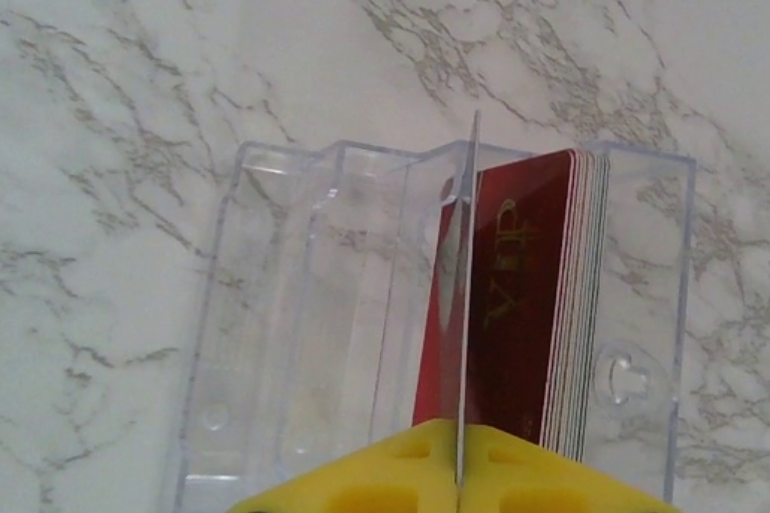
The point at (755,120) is 0.0 centimeters above the work surface.
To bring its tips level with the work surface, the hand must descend 11.0 centimeters.
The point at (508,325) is 9.0 centimeters above the work surface.
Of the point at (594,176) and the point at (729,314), the point at (729,314) is lower.
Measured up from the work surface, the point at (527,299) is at 9.4 centimeters.
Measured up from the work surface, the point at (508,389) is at 9.3 centimeters.
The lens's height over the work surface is 20.1 centimeters.
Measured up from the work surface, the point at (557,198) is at 9.9 centimeters.
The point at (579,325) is 10.3 centimeters above the work surface.
